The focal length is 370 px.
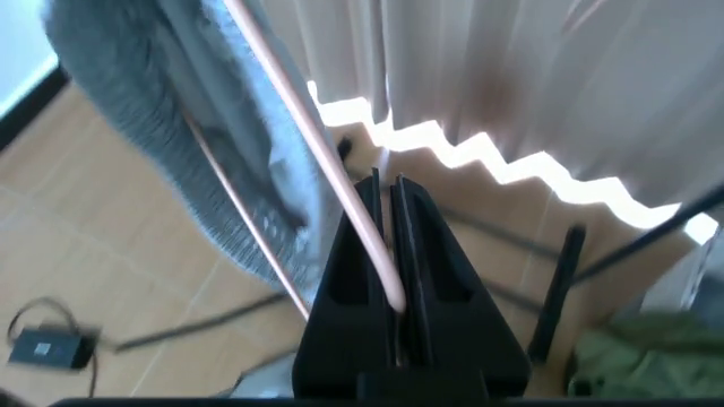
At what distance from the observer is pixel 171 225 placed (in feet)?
3.657

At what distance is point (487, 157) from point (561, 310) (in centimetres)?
44.9

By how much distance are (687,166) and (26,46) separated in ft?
6.909

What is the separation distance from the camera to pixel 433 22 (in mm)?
785

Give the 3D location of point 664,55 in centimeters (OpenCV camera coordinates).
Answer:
(55.7, -27.3, 67.7)

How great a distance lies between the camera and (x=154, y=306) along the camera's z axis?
1.029 meters

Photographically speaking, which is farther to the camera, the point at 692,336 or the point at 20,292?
the point at 20,292

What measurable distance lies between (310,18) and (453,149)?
529 millimetres

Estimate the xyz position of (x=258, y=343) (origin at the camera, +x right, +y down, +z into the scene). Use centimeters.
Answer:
(-27.0, 36.3, 96.1)

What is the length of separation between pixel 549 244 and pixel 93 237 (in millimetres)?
1331

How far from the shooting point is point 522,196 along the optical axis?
1023 millimetres

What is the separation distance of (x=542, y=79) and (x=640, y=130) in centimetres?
26.5

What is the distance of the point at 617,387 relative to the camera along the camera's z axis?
0.489 m

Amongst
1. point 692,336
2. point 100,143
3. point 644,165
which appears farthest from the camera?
point 100,143

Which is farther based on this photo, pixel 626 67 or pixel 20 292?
pixel 20 292

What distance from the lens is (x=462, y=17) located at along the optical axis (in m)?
0.737

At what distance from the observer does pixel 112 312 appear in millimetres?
1034

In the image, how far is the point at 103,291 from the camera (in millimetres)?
1062

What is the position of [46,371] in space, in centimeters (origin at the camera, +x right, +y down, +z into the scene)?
(-84.9, 45.1, 98.2)

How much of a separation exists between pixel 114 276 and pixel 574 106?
1316mm

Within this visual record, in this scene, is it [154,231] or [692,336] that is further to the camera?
[154,231]

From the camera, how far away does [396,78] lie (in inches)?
37.48

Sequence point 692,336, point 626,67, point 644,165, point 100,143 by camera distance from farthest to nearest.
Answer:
point 100,143, point 644,165, point 626,67, point 692,336
